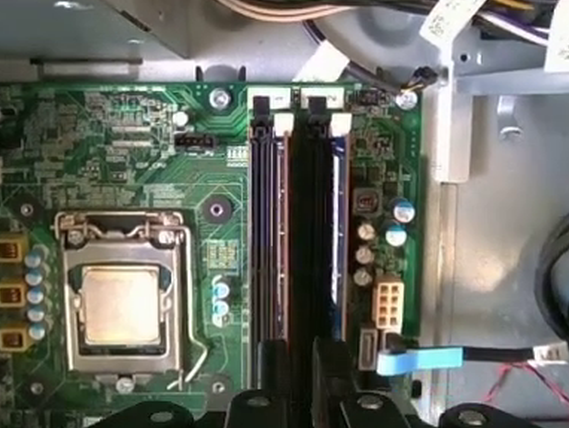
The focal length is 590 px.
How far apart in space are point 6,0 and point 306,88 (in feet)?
0.48

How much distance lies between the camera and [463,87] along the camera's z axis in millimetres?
224

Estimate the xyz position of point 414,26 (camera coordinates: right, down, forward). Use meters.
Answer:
(0.052, -0.076, 0.235)

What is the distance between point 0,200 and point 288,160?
11.5 cm

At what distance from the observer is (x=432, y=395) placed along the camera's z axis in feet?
0.88

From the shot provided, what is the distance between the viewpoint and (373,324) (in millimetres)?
238

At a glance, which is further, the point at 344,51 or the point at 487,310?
the point at 487,310

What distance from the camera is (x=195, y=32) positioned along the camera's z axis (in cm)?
22.8

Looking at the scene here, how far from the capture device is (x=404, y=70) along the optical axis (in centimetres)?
23.6

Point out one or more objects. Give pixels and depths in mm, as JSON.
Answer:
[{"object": "green motherboard", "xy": [119, 160], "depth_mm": 226}, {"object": "processor socket", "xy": [119, 307], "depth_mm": 231}]

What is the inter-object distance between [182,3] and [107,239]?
9.4 cm

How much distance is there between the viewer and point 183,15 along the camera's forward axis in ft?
0.70

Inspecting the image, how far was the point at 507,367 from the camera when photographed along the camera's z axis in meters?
0.27

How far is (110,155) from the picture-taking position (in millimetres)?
226

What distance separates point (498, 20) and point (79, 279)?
0.608 ft

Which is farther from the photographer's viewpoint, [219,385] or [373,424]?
[219,385]

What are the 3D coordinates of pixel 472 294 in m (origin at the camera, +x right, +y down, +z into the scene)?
(0.083, 0.035, 0.265)
